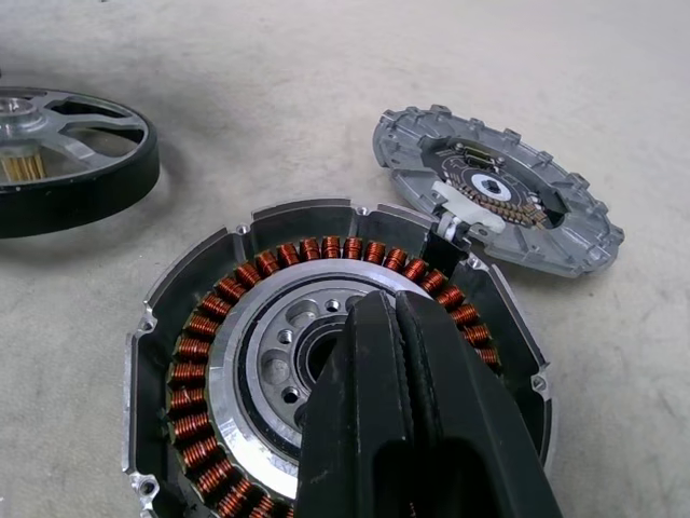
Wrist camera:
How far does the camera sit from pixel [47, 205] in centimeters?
Close to 11.0 centimetres.

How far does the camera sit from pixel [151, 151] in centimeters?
Close to 13.8 centimetres.

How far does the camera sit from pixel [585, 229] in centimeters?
Close to 13.9 centimetres.

